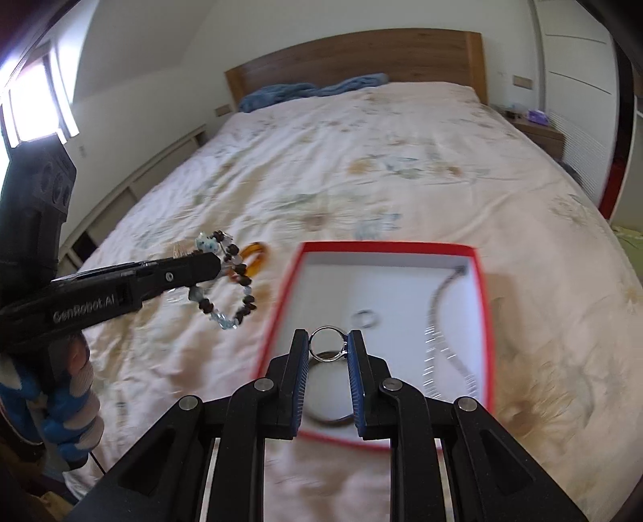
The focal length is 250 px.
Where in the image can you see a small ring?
(365, 318)

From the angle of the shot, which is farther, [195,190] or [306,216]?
[195,190]

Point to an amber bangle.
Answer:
[259, 258]

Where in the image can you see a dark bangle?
(321,413)

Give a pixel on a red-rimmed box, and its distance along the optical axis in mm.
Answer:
[484,304], 199 mm

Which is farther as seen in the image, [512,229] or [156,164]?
[156,164]

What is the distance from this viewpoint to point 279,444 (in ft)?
0.600

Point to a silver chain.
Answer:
(435,337)

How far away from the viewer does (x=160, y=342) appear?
0.300 metres

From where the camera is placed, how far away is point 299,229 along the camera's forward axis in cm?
38.7

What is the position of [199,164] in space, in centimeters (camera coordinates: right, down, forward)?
(-58.5, -50.0, 94.3)

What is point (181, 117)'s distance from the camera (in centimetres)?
152.9

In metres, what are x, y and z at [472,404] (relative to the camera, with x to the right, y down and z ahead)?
(0.047, 0.043, 0.063)

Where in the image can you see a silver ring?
[328, 344]

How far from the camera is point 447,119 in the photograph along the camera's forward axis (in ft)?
2.333

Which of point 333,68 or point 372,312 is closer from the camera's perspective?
point 372,312

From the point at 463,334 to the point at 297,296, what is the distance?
0.196 metres

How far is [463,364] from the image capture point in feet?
0.660

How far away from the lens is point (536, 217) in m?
0.274

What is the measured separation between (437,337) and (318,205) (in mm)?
295

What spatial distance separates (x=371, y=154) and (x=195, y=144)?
1.978 m

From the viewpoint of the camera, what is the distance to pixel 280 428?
0.213 ft

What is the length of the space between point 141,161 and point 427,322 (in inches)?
78.49
